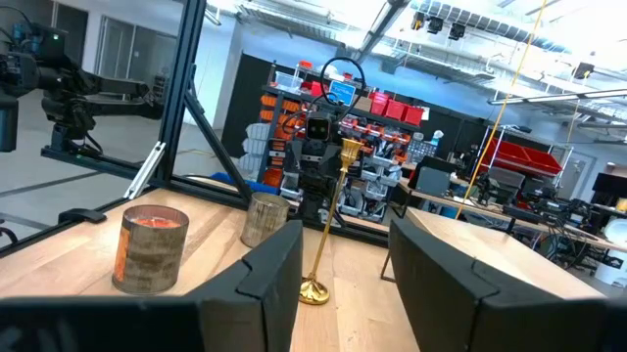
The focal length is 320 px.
**Question:** Given the surface at <401, 189> and the surface at <488, 75>, return the one farther from the camera.
**Answer:** the surface at <488, 75>

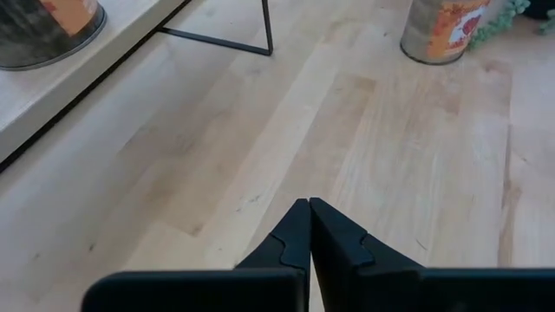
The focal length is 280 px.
**Question:** Given the surface at <74, 187> and the surface at <191, 48>, return the one farther from the camera.
**Answer:** the surface at <191, 48>

